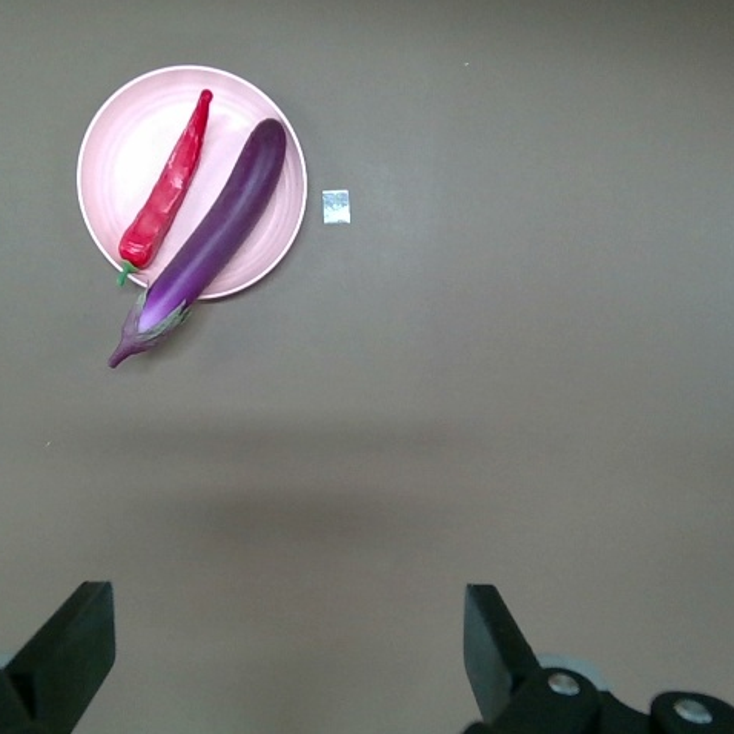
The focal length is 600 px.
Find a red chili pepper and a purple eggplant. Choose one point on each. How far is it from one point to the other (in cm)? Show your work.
Red chili pepper: pixel (145, 235), depth: about 51.3 cm
Purple eggplant: pixel (162, 307), depth: about 49.8 cm
Difference across the image: about 6.7 cm
Depth difference = 51.3 - 49.8 = 1.5 cm
Total distance = sqrt(difference across the image^2 + depth difference^2) = sqrt(6.7^2 + 1.5^2) = 6.9 cm
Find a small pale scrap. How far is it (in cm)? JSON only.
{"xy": [335, 200], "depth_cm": 54.6}
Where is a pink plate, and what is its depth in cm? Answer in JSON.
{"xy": [131, 135], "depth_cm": 52.5}
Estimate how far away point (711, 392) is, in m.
0.584
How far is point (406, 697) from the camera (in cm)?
60.5
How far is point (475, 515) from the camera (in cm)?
58.7
